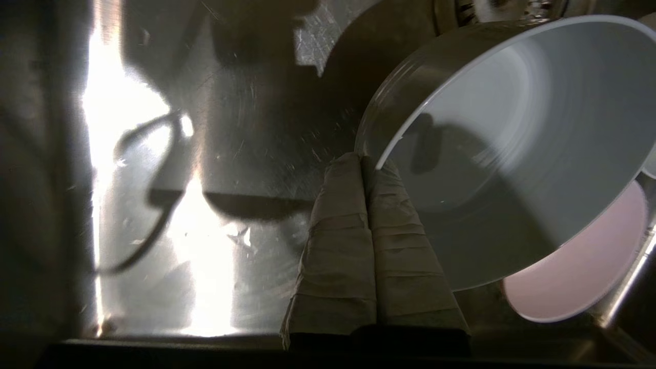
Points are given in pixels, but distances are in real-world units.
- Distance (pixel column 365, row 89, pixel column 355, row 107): 1.4 centimeters.
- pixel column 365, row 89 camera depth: 23.1 centimeters.
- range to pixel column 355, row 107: 23.1 centimeters.
